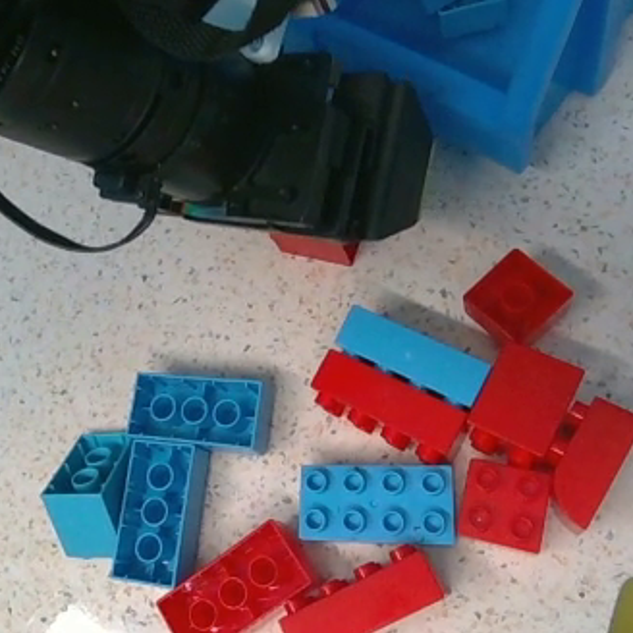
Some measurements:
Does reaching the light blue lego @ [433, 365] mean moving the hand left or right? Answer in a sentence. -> To grasp the light blue lego @ [433, 365], the jaws have to slide right.
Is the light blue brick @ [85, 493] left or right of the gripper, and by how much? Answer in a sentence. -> The TCP must translate sideways to align with the light blue brick @ [85, 493], by 6.4cm to the left.
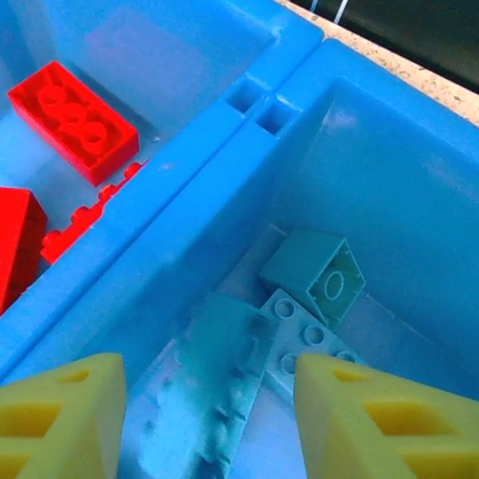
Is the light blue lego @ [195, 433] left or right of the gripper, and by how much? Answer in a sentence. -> The TCP must translate sideways to align with the light blue lego @ [195, 433], by 0.4cm to the left.
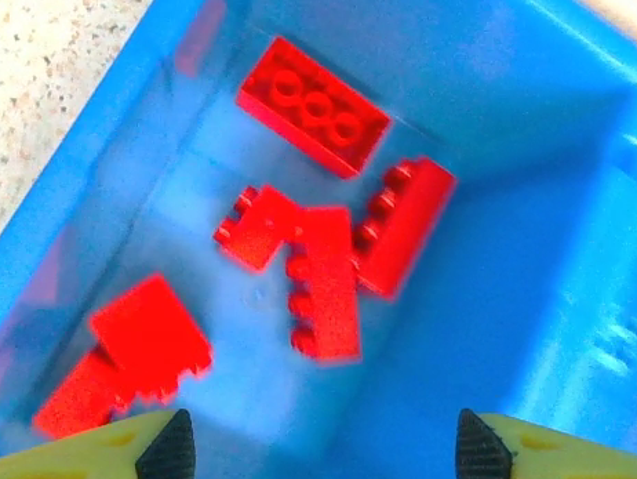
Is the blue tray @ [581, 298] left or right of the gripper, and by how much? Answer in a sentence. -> The TCP must translate sideways to align with the blue tray, by 7.8cm to the right.
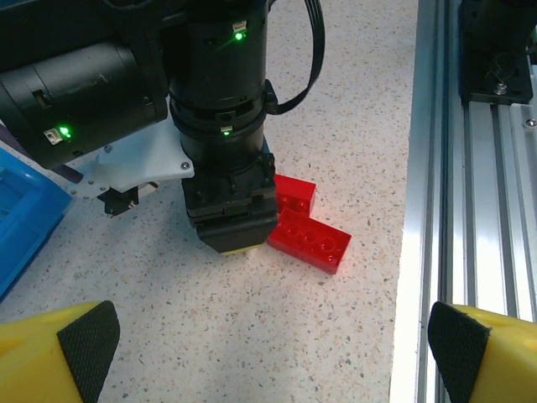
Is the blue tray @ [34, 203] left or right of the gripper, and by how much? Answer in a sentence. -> The TCP must translate sideways to align with the blue tray, by 20.6cm to the left.
